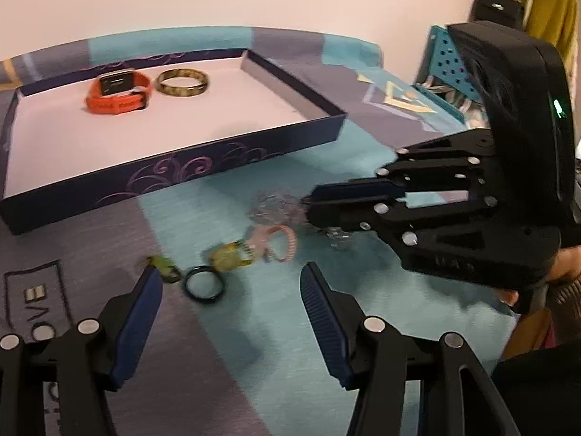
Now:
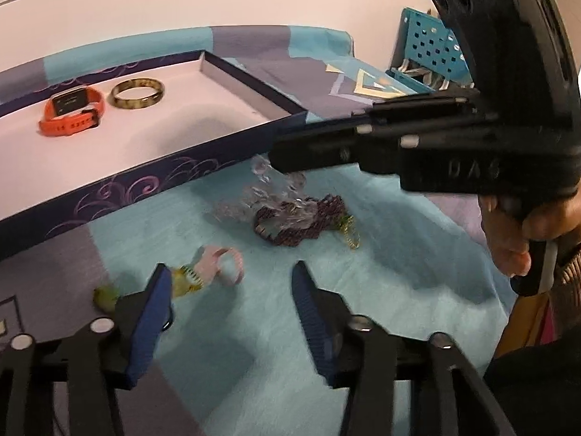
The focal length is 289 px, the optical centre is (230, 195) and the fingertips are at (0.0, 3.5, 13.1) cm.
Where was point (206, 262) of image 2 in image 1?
[256, 240]
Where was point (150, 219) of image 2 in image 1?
[202, 198]
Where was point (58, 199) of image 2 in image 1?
[104, 171]
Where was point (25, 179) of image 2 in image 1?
[68, 150]
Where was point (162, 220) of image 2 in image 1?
[213, 199]
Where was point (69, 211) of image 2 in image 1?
[122, 183]
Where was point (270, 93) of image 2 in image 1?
[309, 94]
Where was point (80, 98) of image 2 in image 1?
[127, 81]
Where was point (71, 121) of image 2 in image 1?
[119, 101]
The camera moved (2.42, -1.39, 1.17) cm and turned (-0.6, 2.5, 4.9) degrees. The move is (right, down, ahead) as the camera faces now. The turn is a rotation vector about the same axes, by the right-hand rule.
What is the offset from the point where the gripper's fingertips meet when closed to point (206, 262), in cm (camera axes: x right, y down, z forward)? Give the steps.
Match in image 1: (256, 240)
Lens distortion: small
Corrected for the turn = (256, 240) rotated by (0.6, -2.5, -4.9) degrees = (247, 235)
Shift in x = 247 - 206 = 41 px
Pixels from centre = 247 - 230 = 17 px
Depth = (focal length * move right - pixels from centre * move ahead) / shift = (289 * 2.42 - 17 * 1.17) / 41 = (699.38 - 19.89) / 41 = 679.49 / 41 = 16.6 cm
Right of the camera = (x - centre x) * depth / focal length = (206 - 230) * 16.6 / 289 = -1.4 cm
Down from the camera = (y - centre y) * depth / focal length = (262 - 195) * 16.6 / 289 = 3.8 cm
From the fingertips = (right, down, depth) - fingertips = (-1.4, 3.8, 16.6) - (0.0, 3.5, 13.1) = (-1.4, 0.3, 3.5) cm
Between the fingers? no
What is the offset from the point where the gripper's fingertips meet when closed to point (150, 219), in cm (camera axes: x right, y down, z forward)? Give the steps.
Match in image 1: (202, 198)
Lens distortion: small
Corrected for the turn = (202, 198) rotated by (0.6, -2.5, -4.9) degrees = (189, 198)
Shift in x = 189 - 150 = 39 px
Pixels from centre = 189 - 230 = -41 px
Depth = (focal length * move right - pixels from centre * move ahead) / shift = (289 * 2.42 - (-41) * 1.17) / 39 = (699.38 - (-47.97)) / 39 = 747.35 / 39 = 19.2 cm
Right of the camera = (x - centre x) * depth / focal length = (150 - 230) * 19.2 / 289 = -5.3 cm
Down from the camera = (y - centre y) * depth / focal length = (219 - 195) * 19.2 / 289 = 1.6 cm
From the fingertips = (right, down, depth) - fingertips = (-5.3, 1.6, 19.2) - (0.0, 3.5, 13.1) = (-5.3, -1.9, 6.1) cm
Between the fingers? no
